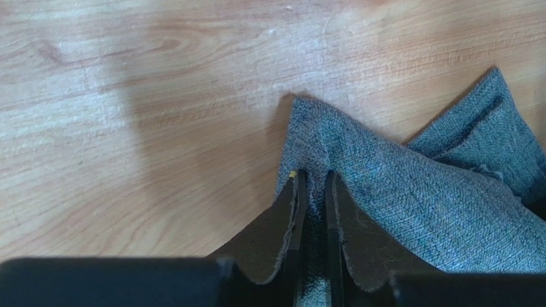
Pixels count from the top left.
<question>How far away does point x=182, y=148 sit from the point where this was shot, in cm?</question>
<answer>~15.4 cm</answer>
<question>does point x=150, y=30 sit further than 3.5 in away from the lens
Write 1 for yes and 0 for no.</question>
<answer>1</answer>
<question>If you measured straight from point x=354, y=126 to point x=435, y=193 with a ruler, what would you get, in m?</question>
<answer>~0.041 m</answer>
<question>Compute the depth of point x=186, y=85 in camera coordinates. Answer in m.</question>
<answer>~0.148 m</answer>
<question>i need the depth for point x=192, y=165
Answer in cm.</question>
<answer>~15.7 cm</answer>
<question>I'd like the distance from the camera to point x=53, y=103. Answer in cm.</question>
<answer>~14.0 cm</answer>
